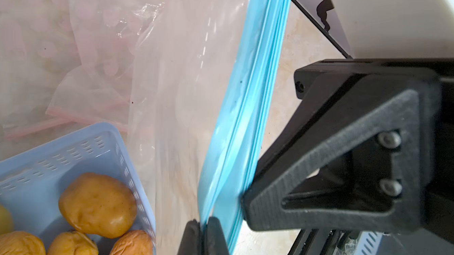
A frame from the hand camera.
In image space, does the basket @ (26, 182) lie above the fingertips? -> yes
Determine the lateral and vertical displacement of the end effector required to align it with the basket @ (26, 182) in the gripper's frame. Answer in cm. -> left 21.4 centimetres; down 11.7 centimetres
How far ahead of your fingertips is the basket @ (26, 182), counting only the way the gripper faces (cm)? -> 14.7 centimetres
